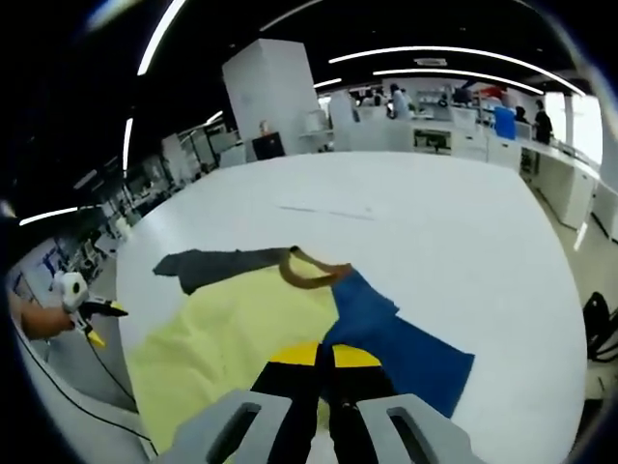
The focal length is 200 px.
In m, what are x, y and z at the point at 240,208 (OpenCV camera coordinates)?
(-0.262, -0.133, 0.648)

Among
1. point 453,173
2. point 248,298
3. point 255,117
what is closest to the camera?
point 248,298

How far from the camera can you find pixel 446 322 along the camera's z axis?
20.5 centimetres

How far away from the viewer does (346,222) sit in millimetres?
428

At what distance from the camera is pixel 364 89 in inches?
154.61

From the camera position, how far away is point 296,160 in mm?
1029

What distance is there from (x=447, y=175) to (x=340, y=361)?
660 millimetres

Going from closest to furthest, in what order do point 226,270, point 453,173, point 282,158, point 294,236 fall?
point 226,270
point 294,236
point 453,173
point 282,158

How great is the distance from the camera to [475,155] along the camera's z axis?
1.43 meters

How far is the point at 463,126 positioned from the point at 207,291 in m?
2.32

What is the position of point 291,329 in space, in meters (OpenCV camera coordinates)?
(-0.035, 0.103, 0.243)

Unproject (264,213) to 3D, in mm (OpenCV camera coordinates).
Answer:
(-155, -98, 562)

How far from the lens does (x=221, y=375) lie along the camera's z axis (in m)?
0.20

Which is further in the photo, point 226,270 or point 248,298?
point 226,270

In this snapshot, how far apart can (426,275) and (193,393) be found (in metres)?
0.36

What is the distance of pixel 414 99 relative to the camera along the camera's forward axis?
3943 mm

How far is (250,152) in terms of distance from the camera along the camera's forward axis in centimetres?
278.4

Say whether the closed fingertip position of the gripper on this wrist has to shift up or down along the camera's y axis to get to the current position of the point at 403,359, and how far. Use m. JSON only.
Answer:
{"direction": "down", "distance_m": 0.064}

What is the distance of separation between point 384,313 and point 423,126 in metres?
2.31

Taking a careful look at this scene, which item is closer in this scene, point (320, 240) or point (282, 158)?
point (320, 240)

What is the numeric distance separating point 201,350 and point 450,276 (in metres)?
0.38

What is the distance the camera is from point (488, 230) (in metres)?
0.30

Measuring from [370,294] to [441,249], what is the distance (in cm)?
15.6

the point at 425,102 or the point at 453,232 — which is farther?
the point at 425,102

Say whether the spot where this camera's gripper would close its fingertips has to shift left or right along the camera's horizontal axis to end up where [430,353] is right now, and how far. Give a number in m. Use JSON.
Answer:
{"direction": "right", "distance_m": 0.111}

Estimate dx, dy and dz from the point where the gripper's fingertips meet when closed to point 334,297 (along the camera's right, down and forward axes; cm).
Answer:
(1.0, 1.2, 14.6)

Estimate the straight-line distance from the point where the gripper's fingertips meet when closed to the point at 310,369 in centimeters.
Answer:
5.7
